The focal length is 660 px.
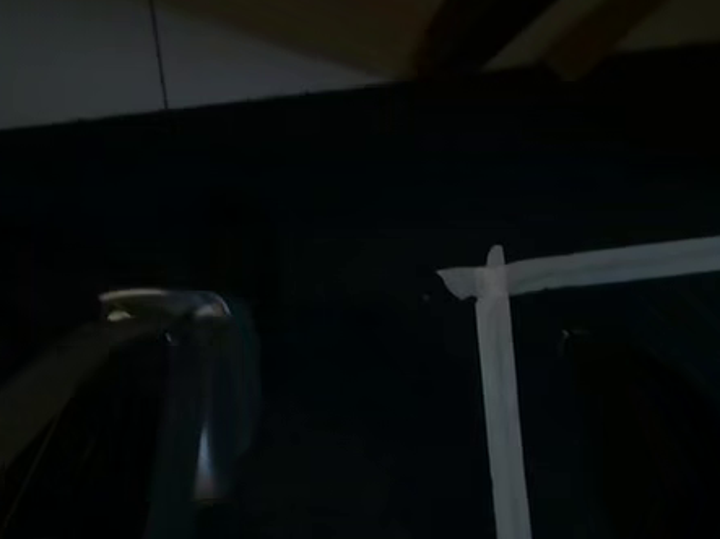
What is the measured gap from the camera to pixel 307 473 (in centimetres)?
66.5

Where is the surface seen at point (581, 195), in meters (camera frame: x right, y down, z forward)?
(0.218, -0.074, 0.665)

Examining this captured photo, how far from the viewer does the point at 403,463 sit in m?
0.674

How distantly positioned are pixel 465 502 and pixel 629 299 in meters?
0.266

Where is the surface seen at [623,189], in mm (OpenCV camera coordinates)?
(261, -80, 669)

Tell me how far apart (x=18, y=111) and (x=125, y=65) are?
0.368 ft

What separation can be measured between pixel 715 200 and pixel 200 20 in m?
0.542

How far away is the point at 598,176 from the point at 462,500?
35.7cm

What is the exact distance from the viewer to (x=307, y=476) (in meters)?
0.665

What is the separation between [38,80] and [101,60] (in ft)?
0.209

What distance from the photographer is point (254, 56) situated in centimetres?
62.6

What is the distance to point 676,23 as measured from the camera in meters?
0.664

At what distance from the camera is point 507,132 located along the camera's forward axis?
2.139 feet

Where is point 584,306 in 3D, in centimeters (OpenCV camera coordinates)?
(22.4, 3.7, 67.6)

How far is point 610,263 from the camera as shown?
67.5 cm

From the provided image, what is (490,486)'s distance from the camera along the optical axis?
0.687 metres

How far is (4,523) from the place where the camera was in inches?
2.54

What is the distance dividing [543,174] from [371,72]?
7.77 inches
